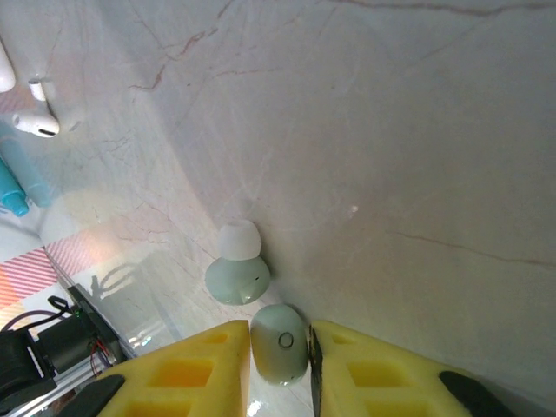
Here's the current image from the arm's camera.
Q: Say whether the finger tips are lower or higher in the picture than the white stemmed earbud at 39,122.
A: lower
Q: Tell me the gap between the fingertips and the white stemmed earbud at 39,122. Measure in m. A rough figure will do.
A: 0.19 m
